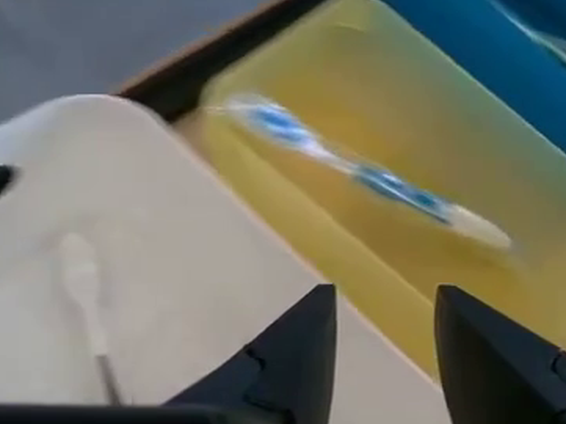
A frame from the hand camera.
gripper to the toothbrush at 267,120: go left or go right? I'd say left.
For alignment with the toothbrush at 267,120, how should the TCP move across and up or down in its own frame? Move 3.9 cm left and 2.2 cm up.
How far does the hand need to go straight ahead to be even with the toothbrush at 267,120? 11.4 cm ahead.
